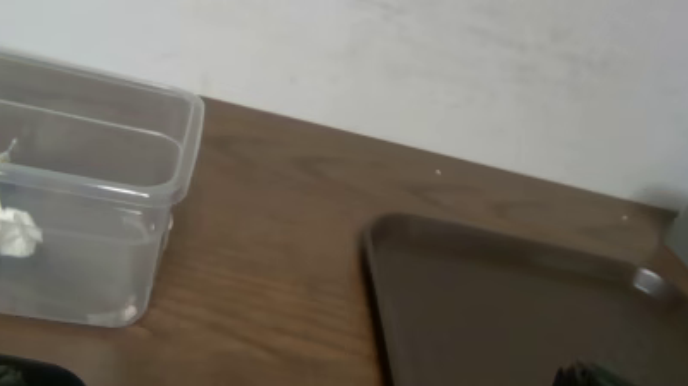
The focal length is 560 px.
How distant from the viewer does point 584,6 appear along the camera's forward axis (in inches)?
22.84

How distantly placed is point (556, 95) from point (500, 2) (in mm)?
127

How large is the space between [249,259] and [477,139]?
14.07 inches

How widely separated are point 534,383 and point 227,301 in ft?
0.666

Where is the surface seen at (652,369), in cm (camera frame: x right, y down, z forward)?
(22.3, 12.9, 42.2)

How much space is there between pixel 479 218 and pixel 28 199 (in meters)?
0.411

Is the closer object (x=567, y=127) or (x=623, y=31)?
(x=623, y=31)

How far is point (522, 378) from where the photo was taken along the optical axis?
36.7cm

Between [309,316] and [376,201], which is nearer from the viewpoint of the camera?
[309,316]

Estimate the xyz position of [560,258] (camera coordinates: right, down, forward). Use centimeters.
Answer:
(19.1, 5.8, 51.4)

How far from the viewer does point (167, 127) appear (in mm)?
354

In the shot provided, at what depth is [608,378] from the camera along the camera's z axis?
8.8 centimetres

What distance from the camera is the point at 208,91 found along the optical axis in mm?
587

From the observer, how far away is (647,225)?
66.1 cm

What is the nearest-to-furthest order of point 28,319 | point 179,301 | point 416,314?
1. point 28,319
2. point 179,301
3. point 416,314

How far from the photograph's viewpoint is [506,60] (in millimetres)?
602

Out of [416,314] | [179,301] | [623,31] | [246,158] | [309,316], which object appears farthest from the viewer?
[623,31]

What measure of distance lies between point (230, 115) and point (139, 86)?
8.93 inches

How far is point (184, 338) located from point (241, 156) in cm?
23.0

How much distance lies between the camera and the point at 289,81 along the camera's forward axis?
0.589 m

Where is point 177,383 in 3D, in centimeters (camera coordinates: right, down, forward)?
(-8.7, 9.9, 28.1)

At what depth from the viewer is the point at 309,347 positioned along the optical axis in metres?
0.333

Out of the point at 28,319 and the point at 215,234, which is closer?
the point at 28,319
